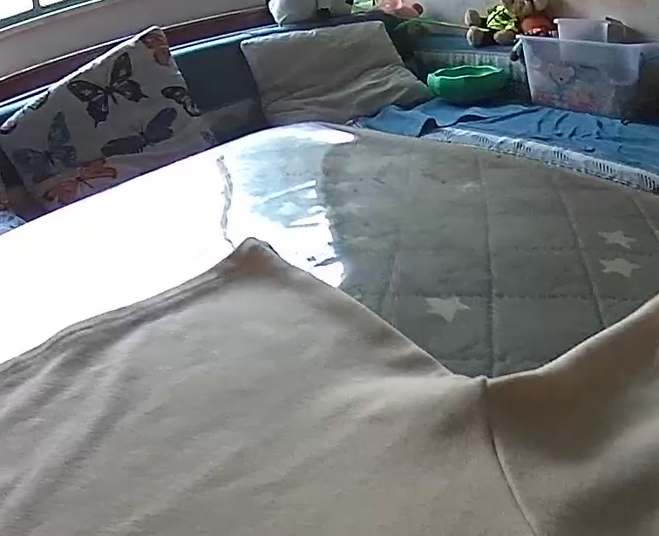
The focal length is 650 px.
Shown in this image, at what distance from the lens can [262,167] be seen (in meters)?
0.593

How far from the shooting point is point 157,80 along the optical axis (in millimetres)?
2002

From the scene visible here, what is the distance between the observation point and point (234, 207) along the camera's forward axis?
49.7cm

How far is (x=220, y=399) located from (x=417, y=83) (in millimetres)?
2222

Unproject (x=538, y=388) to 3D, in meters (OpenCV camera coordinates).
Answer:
(0.074, 0.041, 0.217)

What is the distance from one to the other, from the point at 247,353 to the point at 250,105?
2.117 meters

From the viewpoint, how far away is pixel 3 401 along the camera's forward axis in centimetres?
28.3

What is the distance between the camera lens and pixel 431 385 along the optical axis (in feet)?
0.784

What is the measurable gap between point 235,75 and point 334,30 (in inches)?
15.93

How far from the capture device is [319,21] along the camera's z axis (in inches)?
96.98

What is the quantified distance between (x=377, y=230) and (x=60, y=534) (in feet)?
0.872

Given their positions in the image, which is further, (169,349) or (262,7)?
(262,7)

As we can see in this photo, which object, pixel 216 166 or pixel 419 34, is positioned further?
pixel 419 34

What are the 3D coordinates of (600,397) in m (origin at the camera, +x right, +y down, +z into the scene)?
(0.097, 0.043, 0.214)

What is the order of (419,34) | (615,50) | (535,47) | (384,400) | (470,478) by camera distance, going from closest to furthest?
1. (470,478)
2. (384,400)
3. (615,50)
4. (535,47)
5. (419,34)

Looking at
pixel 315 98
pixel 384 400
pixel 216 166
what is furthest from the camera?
pixel 315 98

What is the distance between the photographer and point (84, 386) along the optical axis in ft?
0.923

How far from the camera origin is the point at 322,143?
25.24 inches

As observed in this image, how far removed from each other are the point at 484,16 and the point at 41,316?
8.096 feet

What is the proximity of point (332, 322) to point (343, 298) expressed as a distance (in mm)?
19

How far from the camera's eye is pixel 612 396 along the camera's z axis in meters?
0.213

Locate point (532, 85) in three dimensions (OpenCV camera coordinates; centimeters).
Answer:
(66.0, -64.5, 207.3)

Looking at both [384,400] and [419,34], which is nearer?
[384,400]
